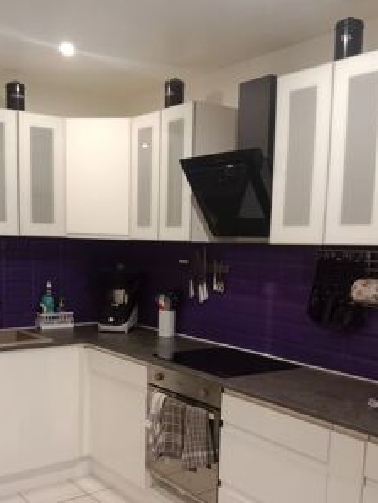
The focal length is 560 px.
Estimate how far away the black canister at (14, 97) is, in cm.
339.4
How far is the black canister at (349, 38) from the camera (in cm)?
234.8
